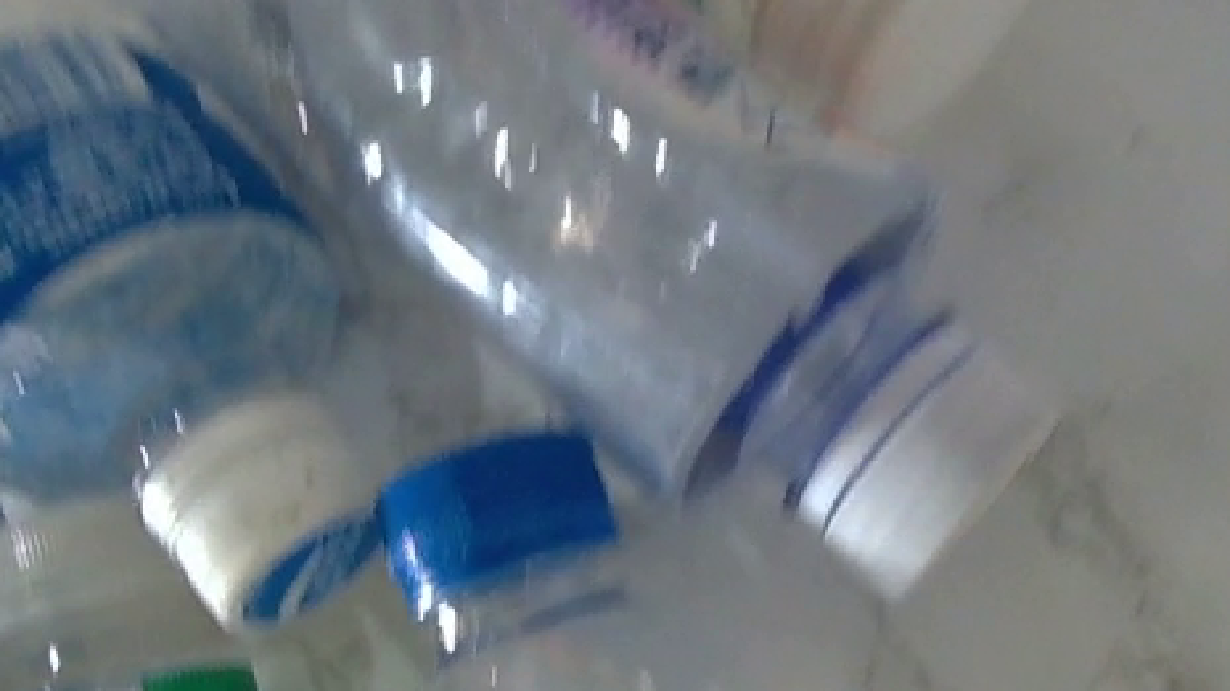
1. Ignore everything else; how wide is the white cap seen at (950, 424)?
About 1.8 cm.
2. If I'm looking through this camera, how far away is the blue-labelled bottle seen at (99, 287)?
Maybe 14.0 cm.
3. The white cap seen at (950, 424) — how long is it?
3.1 cm or so.
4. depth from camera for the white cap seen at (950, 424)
12.1 cm from the camera.
